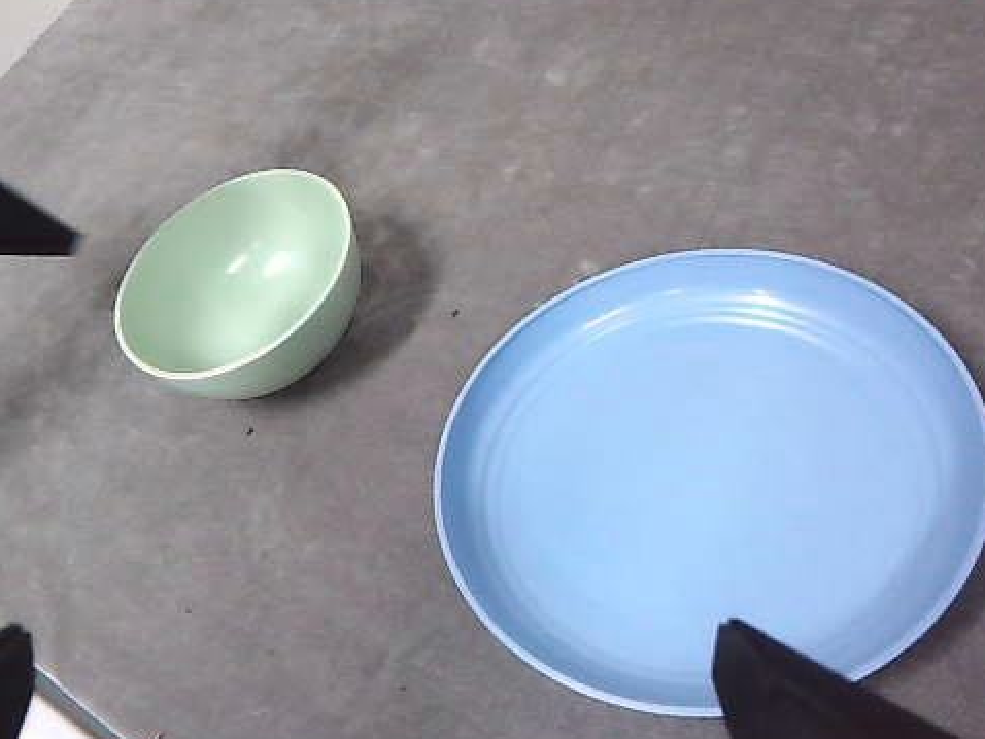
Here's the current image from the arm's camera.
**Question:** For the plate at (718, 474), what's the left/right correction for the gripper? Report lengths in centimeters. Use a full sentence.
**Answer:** Compared with the fingertips, the plate at (718, 474) sits off to the side by 13.6 cm right.

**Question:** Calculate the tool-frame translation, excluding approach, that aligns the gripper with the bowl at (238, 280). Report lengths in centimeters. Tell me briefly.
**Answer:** Move 7.8 cm left and 4.2 cm down.

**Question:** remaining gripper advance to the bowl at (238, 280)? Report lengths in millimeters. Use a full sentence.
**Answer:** Along the tool axis, the bowl at (238, 280) sits beyond the tool tip by 427 mm.

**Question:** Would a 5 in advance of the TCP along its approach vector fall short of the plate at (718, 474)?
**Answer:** Yes.

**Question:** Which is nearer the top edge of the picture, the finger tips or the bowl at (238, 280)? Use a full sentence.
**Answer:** The bowl at (238, 280) is nearer the top of the picture than the finger tips.

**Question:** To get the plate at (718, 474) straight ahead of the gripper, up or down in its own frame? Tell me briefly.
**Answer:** It's down in the gripper's frame.

